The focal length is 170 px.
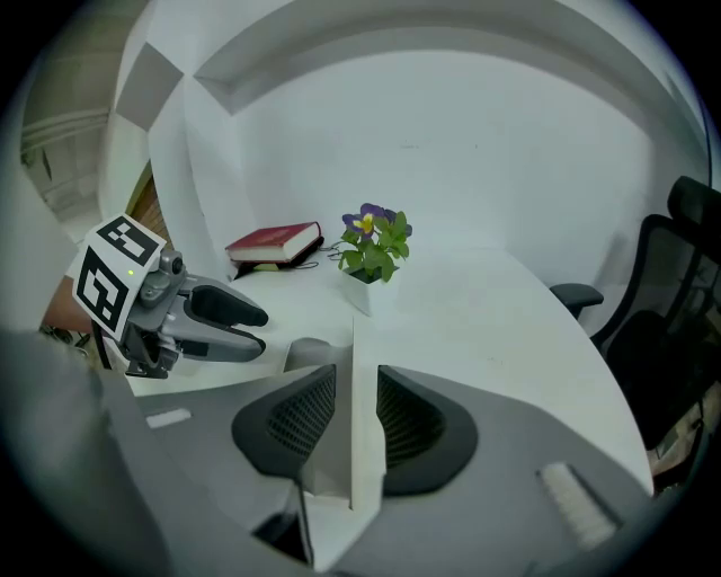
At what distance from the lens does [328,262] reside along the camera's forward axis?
0.469 metres

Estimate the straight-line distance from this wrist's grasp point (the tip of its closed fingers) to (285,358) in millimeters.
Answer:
141

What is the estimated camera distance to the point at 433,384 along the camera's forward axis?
0.076 metres

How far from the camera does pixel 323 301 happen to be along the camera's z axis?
12.15 inches

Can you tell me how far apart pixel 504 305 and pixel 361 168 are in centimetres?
45.2

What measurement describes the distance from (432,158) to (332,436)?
1.788ft

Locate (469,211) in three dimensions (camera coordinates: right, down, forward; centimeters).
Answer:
(29.2, -19.4, 39.2)

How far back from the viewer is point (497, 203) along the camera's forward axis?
1.175ft

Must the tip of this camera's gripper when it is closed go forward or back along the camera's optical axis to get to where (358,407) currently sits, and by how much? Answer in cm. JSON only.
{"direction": "forward", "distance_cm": 3.8}

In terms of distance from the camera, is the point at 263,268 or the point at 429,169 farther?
the point at 263,268

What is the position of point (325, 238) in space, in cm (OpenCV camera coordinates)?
(-11.6, -14.8, 54.1)

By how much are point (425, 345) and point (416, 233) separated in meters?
0.355

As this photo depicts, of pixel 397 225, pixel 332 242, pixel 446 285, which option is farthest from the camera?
pixel 332 242

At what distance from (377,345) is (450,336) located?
0.096m

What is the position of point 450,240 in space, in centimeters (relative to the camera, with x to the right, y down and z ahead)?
(25.7, -12.4, 44.9)

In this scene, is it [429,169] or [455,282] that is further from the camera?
[429,169]

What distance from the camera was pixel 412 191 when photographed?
406 millimetres

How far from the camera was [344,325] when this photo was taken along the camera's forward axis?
0.819ft

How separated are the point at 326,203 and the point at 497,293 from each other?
488 mm

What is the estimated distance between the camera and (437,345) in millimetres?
195

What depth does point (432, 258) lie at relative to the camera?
15.96 inches

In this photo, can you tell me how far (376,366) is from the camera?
18.3cm

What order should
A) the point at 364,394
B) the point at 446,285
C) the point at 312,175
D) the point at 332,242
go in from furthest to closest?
the point at 332,242 → the point at 312,175 → the point at 446,285 → the point at 364,394

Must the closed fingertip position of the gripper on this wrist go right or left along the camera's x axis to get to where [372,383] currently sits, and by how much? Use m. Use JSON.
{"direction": "right", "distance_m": 0.019}

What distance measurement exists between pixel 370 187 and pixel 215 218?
480mm

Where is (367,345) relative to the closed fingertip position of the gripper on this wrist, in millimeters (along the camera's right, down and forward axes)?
(16, 27, 105)
